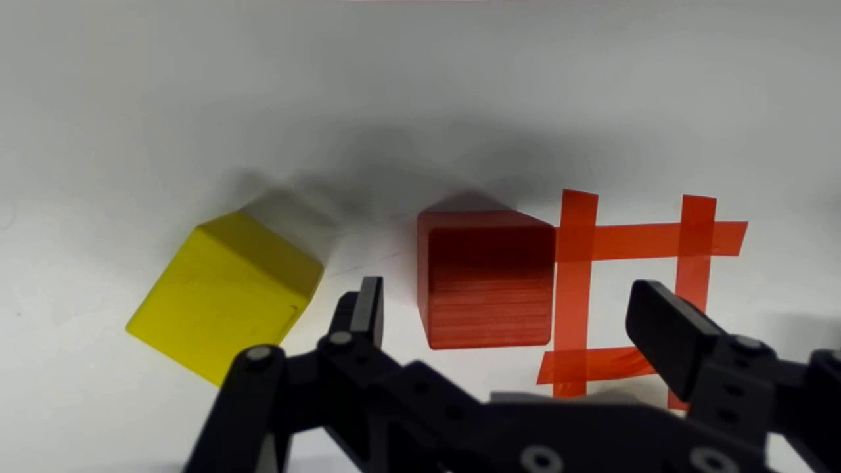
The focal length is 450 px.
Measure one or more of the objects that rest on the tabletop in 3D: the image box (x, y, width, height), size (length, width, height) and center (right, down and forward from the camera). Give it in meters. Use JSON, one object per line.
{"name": "red cube", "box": [417, 210, 138, 139], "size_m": [0.051, 0.050, 0.052], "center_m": [0.023, 0.014, 0.197]}

